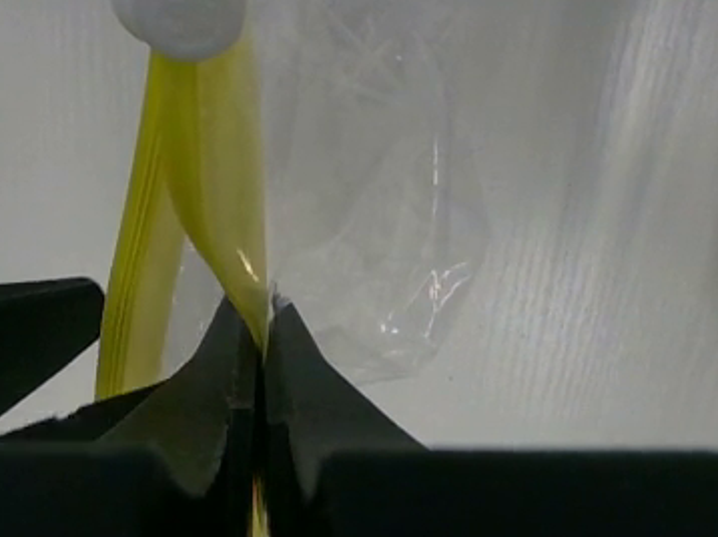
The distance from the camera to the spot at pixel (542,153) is 23.1 cm.
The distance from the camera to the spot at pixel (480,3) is 21.9 cm.
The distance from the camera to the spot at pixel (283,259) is 25.9 cm.
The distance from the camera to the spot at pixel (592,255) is 23.9 cm.
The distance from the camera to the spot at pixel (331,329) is 26.6 cm.
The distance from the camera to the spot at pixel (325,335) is 26.7 cm.
